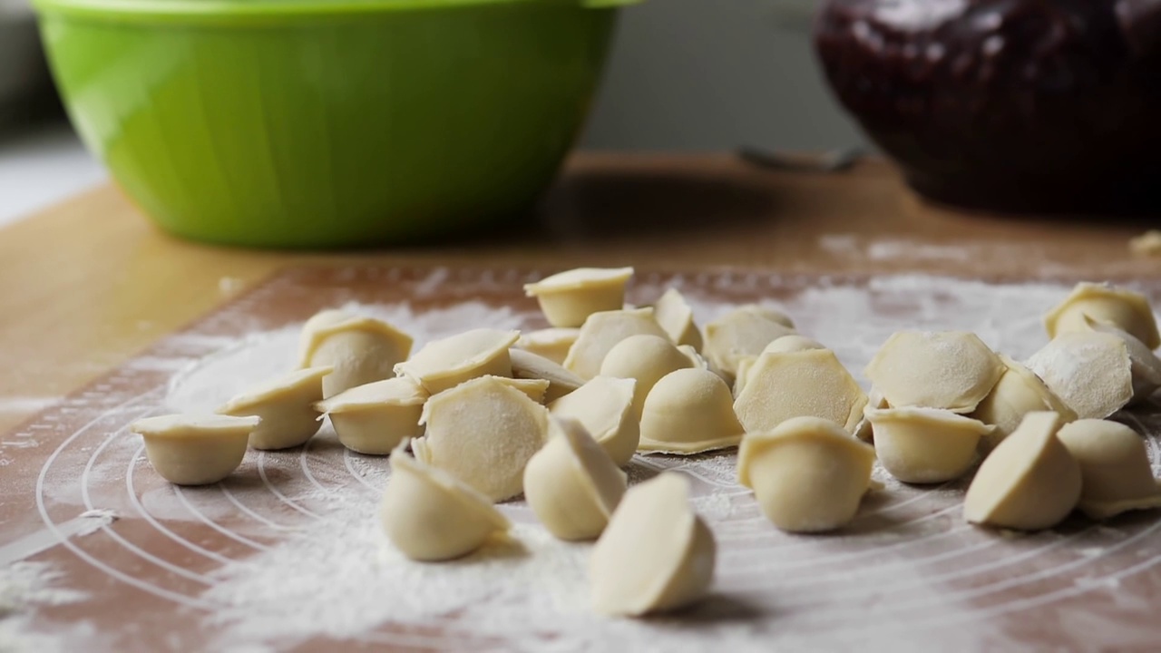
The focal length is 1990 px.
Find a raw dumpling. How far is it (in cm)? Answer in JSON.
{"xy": [653, 552], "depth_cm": 46.6}
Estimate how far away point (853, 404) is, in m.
0.58
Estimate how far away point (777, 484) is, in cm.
51.1
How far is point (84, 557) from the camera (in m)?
0.50
